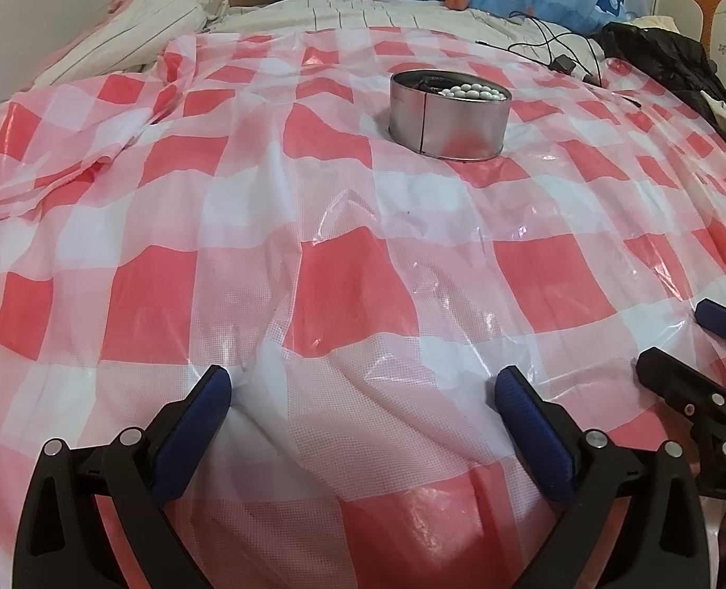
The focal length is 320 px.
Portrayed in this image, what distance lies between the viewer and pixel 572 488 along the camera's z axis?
0.056 meters

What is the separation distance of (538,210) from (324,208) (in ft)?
0.416

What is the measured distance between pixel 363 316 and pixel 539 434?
0.073 m

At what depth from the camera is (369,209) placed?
0.155 metres

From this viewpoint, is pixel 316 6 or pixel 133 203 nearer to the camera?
pixel 133 203

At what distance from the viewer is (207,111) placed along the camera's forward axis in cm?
21.7

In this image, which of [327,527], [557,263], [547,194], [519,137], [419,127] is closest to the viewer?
[327,527]

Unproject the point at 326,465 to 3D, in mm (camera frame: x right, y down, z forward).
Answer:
(-11, 51, 87)

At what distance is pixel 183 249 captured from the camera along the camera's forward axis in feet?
0.438

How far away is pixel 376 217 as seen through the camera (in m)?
0.153

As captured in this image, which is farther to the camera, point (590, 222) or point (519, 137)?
point (519, 137)

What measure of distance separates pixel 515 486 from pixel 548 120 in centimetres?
30.6

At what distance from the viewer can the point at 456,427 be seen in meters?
0.096

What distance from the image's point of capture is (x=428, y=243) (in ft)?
0.488

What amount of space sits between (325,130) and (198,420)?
0.182 m

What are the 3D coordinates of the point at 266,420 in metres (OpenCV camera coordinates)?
(-0.030, 0.040, 0.095)

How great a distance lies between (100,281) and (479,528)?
0.192 metres

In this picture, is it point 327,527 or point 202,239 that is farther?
point 202,239

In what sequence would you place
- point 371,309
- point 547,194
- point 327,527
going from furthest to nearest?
point 547,194 > point 371,309 > point 327,527

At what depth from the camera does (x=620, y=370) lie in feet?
0.361

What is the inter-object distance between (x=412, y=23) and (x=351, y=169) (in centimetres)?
62.7

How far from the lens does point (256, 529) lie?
74 mm

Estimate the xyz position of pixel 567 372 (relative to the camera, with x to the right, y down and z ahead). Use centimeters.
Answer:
(8.4, 3.3, 11.2)
